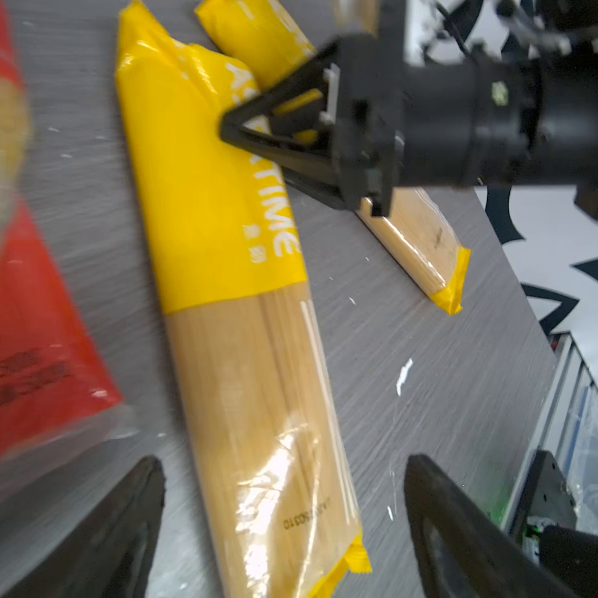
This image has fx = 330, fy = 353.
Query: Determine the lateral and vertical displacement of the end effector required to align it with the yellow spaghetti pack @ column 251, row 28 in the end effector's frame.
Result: left: 1.9 cm, up: 13.4 cm
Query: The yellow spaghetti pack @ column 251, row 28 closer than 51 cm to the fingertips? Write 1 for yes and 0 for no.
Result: 1
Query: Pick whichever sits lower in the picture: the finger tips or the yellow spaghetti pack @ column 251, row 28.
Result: the finger tips
